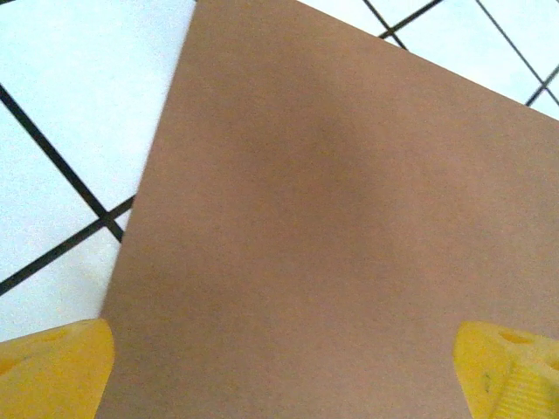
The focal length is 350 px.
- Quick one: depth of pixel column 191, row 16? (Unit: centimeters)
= 16.9
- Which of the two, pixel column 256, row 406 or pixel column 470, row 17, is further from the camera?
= pixel column 470, row 17
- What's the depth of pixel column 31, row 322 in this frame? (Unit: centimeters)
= 11.7
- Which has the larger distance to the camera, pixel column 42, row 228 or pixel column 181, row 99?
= pixel column 181, row 99
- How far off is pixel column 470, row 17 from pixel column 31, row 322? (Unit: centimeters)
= 31.9
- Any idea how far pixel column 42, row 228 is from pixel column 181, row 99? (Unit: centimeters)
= 7.8
